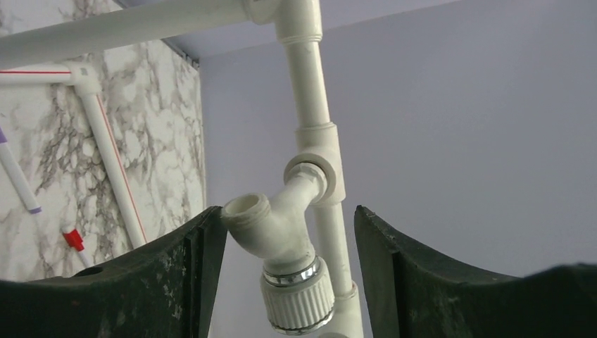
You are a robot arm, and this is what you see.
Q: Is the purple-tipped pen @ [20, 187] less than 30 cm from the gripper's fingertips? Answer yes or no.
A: no
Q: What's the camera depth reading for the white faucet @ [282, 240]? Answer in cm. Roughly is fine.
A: 14
